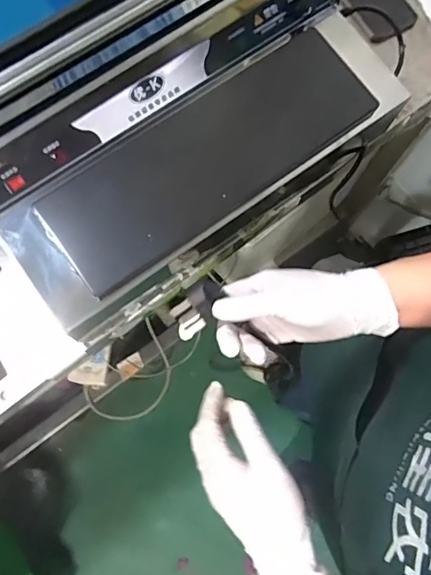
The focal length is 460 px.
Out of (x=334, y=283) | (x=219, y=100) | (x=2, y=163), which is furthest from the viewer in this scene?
(x=219, y=100)

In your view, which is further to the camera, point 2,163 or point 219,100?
point 219,100

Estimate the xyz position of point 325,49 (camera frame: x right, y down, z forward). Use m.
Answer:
(0.123, -0.274, 0.553)

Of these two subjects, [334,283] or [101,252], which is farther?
[101,252]

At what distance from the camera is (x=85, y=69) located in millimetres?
466

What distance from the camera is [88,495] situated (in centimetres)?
121.1

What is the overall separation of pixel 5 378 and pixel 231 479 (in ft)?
1.04

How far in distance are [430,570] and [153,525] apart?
1.07 meters

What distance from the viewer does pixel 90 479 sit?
121.8 centimetres

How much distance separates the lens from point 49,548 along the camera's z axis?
3.789 feet

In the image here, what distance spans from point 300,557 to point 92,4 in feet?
1.81

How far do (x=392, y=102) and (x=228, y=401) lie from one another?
1.269 ft

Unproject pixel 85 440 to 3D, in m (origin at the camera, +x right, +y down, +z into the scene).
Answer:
(-0.363, 0.419, 1.231)

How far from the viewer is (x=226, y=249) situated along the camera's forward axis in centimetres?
60.2

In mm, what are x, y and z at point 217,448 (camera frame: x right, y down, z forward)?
(0, 136, 390)

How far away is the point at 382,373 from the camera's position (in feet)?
1.64

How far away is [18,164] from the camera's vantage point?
0.48 m

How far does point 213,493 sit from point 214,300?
0.16m

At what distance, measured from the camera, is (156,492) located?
1226mm

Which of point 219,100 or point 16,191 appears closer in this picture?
point 16,191

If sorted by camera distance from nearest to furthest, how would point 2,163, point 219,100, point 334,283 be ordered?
point 334,283, point 2,163, point 219,100

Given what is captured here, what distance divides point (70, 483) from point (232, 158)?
1005 mm

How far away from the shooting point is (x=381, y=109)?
0.55 meters
